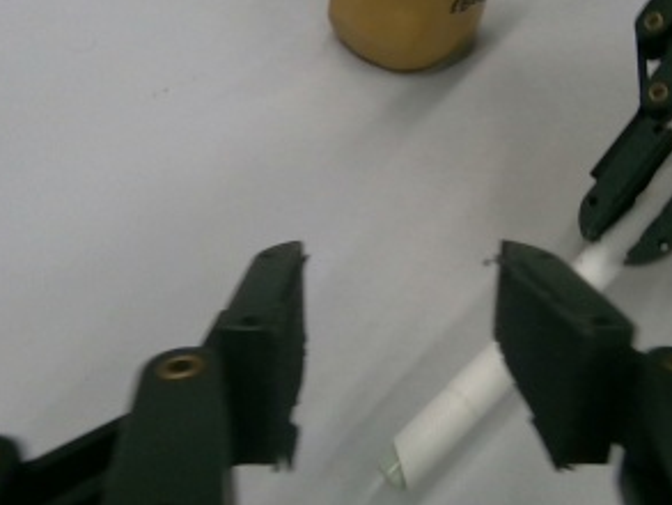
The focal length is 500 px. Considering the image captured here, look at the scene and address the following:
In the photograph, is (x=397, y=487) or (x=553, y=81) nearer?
(x=397, y=487)

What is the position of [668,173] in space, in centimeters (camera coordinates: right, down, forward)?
(12.5, -3.0, 18.2)

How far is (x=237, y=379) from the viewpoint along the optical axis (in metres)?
0.07

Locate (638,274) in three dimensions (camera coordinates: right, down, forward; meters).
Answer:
(0.115, 0.008, 0.186)

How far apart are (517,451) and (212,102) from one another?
0.19 meters

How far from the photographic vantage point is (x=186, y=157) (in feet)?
0.71

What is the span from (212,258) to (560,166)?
0.15 meters

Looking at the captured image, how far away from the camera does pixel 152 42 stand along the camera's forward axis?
261 millimetres

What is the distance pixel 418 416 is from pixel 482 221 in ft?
0.29

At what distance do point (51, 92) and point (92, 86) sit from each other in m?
0.02

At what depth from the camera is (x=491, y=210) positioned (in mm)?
202

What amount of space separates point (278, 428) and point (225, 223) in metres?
0.13

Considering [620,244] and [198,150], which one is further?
[198,150]

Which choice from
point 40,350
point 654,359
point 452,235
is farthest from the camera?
point 452,235

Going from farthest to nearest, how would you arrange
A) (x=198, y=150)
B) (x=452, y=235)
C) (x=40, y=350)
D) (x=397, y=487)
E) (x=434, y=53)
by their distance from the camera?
(x=434, y=53), (x=198, y=150), (x=452, y=235), (x=40, y=350), (x=397, y=487)

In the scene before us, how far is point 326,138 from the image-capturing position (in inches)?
8.80

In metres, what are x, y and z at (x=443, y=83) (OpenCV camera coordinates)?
(0.054, -0.084, 0.246)

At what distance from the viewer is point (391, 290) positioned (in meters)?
0.18

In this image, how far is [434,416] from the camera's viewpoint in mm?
141

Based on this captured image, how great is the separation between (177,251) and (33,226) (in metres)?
0.06

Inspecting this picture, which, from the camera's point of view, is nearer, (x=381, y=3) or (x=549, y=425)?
(x=549, y=425)

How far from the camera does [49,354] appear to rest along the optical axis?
168 millimetres

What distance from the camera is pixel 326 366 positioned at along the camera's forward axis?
6.53 inches
